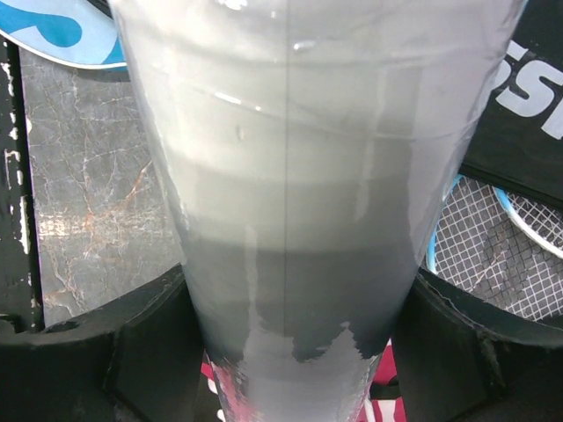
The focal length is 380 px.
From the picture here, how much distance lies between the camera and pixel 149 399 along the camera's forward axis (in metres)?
0.08

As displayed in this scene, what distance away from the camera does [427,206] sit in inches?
2.89

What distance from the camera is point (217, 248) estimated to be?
0.251 feet

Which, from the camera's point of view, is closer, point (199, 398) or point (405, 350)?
point (405, 350)

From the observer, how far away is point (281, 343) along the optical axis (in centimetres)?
9.2

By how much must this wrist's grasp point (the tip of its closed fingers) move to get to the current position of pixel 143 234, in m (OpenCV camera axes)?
(-0.121, 0.002, 0.175)

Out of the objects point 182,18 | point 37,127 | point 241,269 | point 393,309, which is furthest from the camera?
point 37,127

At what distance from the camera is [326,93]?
0.166 feet

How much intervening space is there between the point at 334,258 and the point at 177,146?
0.03m

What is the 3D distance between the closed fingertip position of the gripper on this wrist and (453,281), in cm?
25.6

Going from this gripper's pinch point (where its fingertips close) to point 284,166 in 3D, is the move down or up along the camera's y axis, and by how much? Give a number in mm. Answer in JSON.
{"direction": "up", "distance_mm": 24}

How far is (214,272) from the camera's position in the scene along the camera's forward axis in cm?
8.4

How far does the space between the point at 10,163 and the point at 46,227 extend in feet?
0.18

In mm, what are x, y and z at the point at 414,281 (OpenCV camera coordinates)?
(37, 20, 104)

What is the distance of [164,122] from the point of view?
2.51 inches

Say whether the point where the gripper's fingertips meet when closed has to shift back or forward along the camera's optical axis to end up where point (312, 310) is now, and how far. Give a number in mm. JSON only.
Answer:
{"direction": "back", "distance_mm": 66}

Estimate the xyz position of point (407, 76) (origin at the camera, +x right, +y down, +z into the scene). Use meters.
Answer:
(0.017, -0.018, 0.051)

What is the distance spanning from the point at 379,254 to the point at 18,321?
13.92 inches

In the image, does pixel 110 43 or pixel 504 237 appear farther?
pixel 504 237

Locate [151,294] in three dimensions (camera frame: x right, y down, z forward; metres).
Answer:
(-0.033, 0.021, 0.098)

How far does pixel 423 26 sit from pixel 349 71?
0.42 inches

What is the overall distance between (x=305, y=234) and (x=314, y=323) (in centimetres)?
2.9

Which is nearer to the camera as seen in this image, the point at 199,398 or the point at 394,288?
the point at 394,288

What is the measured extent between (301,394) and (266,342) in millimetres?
30

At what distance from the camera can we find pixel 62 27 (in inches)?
11.04

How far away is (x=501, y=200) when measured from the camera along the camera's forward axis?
324 mm

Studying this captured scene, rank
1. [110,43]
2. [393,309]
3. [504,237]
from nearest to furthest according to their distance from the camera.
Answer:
[393,309] < [110,43] < [504,237]
